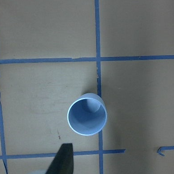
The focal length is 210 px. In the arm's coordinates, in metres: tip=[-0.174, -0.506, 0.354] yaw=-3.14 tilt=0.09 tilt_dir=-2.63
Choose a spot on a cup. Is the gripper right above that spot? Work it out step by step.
Cup: at (87, 116)
Going straight down, the gripper lands at: (113, 87)
Error right in the picture ≈ -0.064 m
Error up in the picture ≈ -0.066 m
Picture right, in the arm's axes = (cos(yaw), sin(yaw)) = (cos(-3.14), sin(-3.14)) = (-1.000, -0.002)
Picture up, in the arm's axes = (-sin(yaw), cos(yaw)) = (0.002, -1.000)
Move = error right × picture right + error up × picture up = -0.064 × (-1.000, -0.002) + (-0.066) × (0.002, -1.000) = (0.064, 0.066) m
Goal = tip + move = (-0.174, -0.506) + (0.064, 0.066) = (-0.110, -0.440) m
Length of the move = √(0.064² + 0.066²) = 0.092 m
Lined up (within 0.02 m)? 0.092 ≥ 0.02, so no
